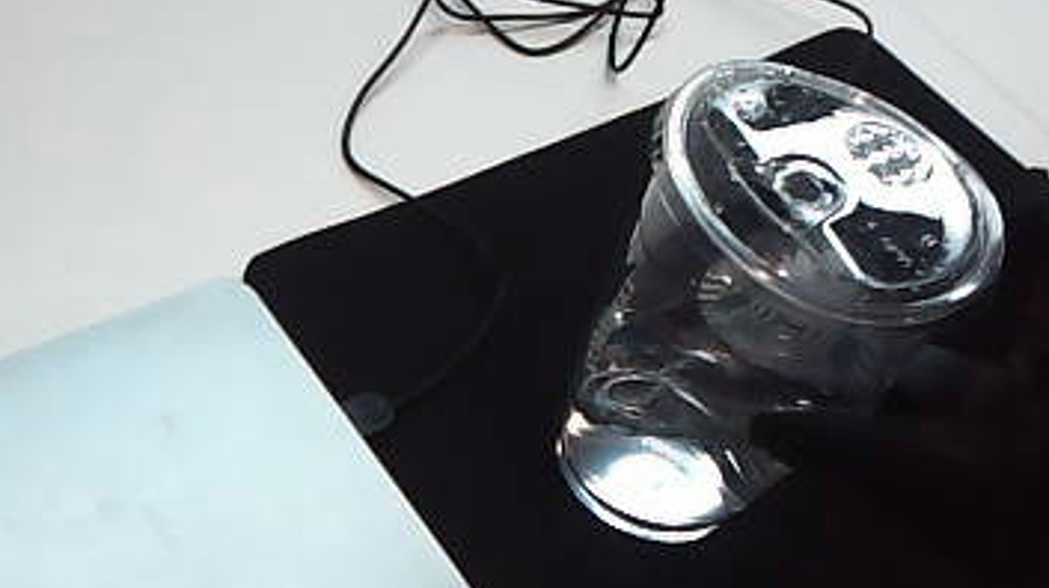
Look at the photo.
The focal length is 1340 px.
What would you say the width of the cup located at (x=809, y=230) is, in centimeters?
8
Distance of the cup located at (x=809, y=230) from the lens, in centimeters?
34
